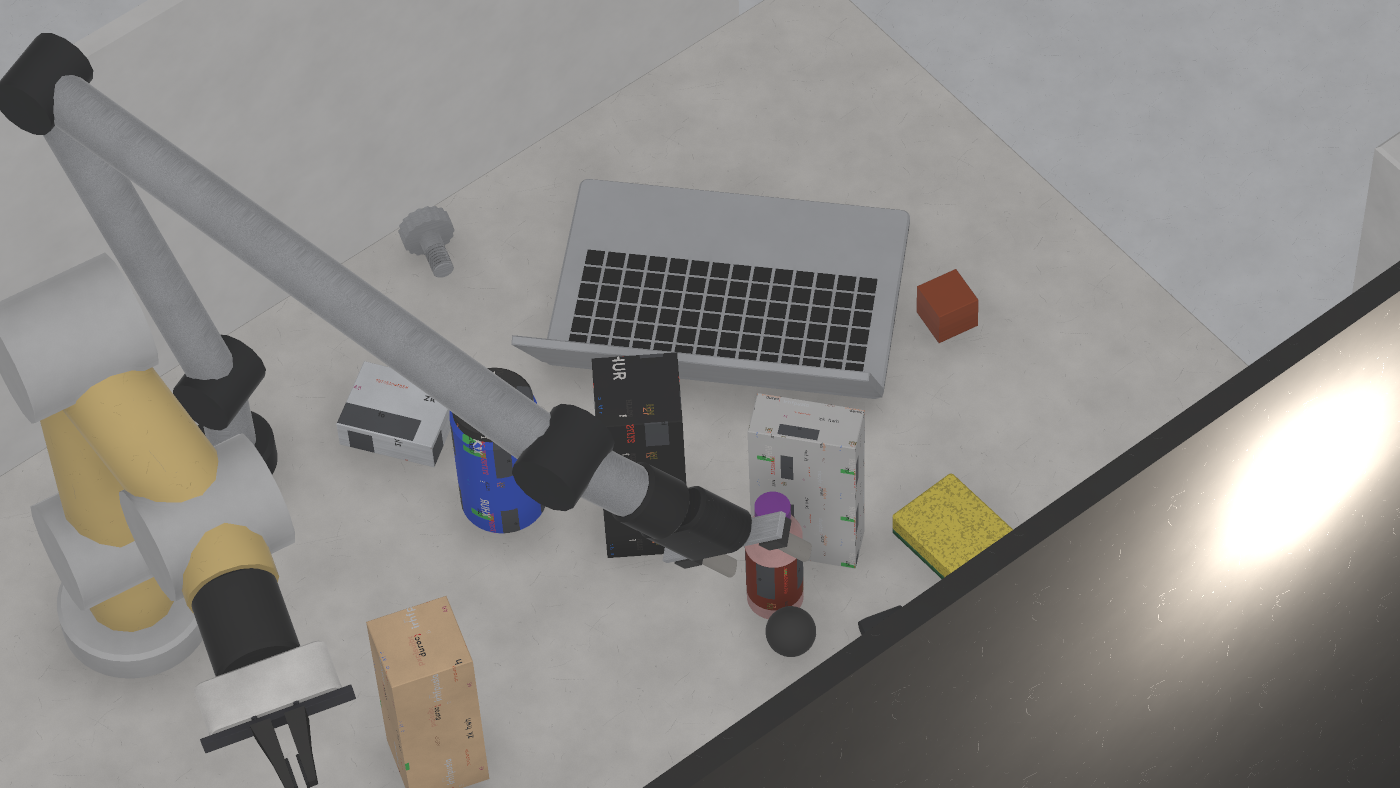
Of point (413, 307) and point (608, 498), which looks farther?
point (413, 307)

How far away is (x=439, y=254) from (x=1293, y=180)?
1.478 metres

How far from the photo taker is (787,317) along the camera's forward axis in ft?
12.336

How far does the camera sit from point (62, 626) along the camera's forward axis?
3.570 meters

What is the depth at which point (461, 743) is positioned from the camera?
344.7cm

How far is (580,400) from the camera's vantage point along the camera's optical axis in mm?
3729

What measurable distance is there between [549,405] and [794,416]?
12.45 inches

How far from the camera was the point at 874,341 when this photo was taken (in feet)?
12.276

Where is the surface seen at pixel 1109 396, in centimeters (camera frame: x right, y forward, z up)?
(35.9, 371.4, -0.2)

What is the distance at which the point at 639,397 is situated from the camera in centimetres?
348.8

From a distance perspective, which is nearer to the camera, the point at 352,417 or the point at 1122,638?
the point at 1122,638

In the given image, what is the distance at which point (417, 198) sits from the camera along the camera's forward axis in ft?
13.416

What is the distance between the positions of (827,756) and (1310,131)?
2195 mm

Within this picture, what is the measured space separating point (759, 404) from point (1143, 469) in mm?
585

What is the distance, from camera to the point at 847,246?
12.481ft

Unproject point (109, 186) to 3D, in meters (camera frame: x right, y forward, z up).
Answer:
(-0.478, 3.424, 0.168)

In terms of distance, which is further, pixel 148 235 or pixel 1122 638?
pixel 148 235
